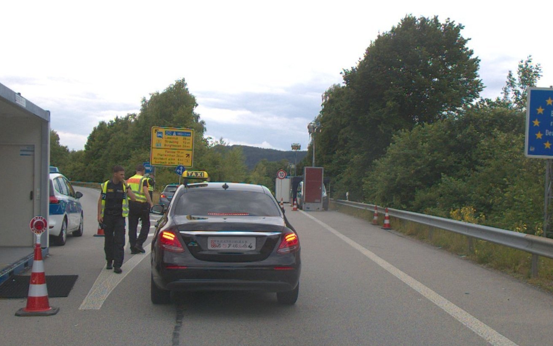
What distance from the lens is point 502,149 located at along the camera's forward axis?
2550 centimetres

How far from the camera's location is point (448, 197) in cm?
2363

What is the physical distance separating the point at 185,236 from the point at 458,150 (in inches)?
812

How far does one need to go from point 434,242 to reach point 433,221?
70cm

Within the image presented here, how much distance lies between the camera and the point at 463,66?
4391cm

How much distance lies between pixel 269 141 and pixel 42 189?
102 ft

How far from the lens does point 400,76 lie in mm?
45465

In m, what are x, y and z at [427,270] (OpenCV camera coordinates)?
(2.75, 1.70, 12.53)

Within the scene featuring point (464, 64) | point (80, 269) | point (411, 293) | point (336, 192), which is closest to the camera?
point (411, 293)

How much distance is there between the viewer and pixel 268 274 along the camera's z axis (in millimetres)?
7589

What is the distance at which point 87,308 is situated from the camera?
318 inches

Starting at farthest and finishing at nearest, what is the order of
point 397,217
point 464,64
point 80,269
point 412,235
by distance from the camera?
point 464,64 > point 397,217 > point 412,235 > point 80,269

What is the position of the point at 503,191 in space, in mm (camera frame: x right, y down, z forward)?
(6278, 482, 19128)

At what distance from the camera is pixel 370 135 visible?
4633 centimetres

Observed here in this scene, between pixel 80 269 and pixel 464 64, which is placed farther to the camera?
pixel 464 64

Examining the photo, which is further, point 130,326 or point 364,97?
point 364,97

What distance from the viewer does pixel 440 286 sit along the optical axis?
10.5 metres

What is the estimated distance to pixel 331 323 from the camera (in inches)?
296

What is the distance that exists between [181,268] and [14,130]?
7742mm

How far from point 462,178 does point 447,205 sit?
2706mm

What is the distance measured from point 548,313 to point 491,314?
0.92m

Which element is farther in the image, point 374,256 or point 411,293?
point 374,256

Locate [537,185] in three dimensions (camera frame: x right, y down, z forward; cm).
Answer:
(684, 32, 1811)
